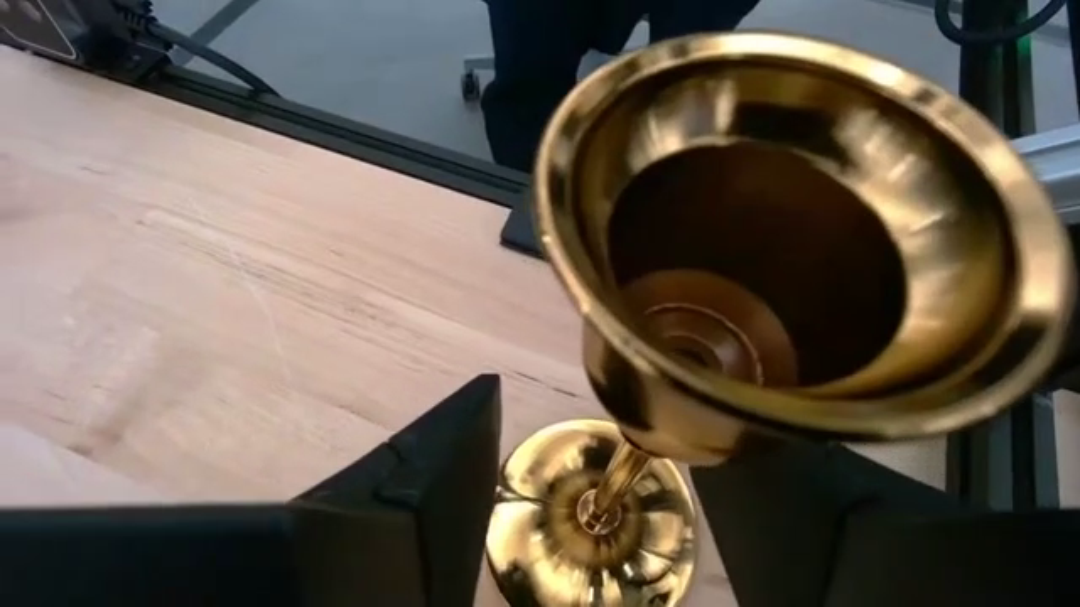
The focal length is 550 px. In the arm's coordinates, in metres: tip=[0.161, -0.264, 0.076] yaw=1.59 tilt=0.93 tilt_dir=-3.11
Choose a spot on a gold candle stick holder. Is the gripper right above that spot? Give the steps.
Gold candle stick holder: at (793, 221)
Spot straight below the gripper: (583, 503)
Offset right in the picture ≈ 0.026 m
Offset up in the picture ≈ 0.007 m
Picture right, in the arm's axes = (cos(yaw), sin(yaw)) = (cos(1.59), sin(1.59)) = (-0.019, 1.000)
Picture up, in the arm's axes = (-sin(yaw), cos(yaw)) = (-1.000, -0.019)
Move = offset right × picture right + offset up × picture up = 0.026 × (-0.019, 1.000) + 0.007 × (-1.000, -0.019) = (-0.007, 0.026) m
New position = tip + move = (0.161, -0.264) + (-0.007, 0.026) = (0.154, -0.238) m
Distance to move = √((-0.007)² + 0.026²) = 0.027 m
Lined up (within 0.02 m)? 0.027 ≥ 0.02, so no
